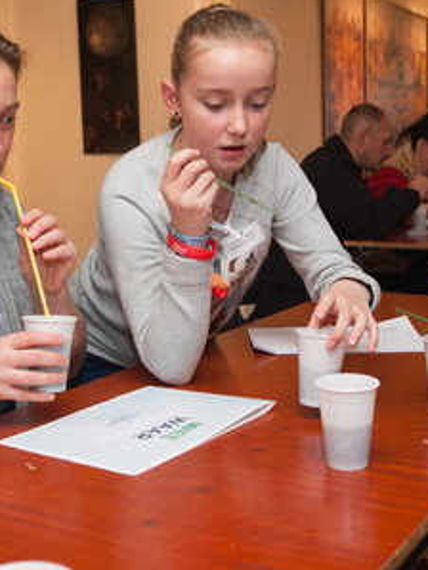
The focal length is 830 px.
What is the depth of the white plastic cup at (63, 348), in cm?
125.8
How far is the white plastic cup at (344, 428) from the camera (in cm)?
108.5
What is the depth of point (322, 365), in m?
1.32
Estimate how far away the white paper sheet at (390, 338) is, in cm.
180.8
